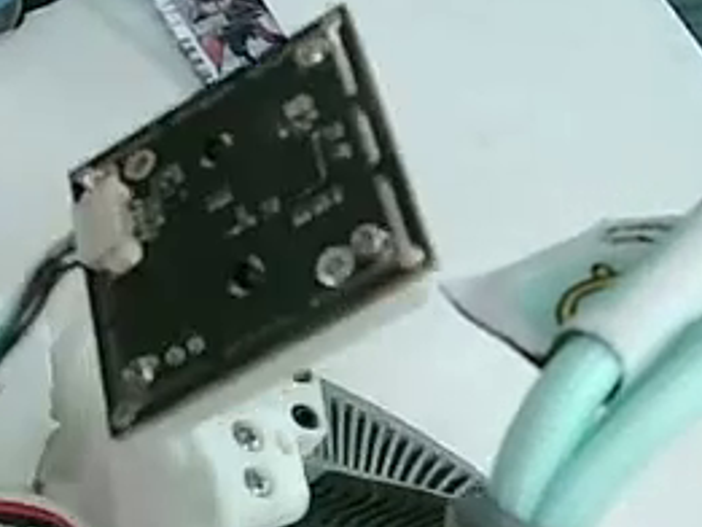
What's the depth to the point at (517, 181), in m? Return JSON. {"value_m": 0.554}
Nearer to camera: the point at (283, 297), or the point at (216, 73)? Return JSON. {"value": "point at (283, 297)"}
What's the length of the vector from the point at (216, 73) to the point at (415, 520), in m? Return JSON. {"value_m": 0.344}
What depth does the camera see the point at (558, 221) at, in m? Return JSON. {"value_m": 0.545}
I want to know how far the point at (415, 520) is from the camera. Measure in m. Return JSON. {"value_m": 0.234}
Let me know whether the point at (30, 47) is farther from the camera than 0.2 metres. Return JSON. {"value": true}
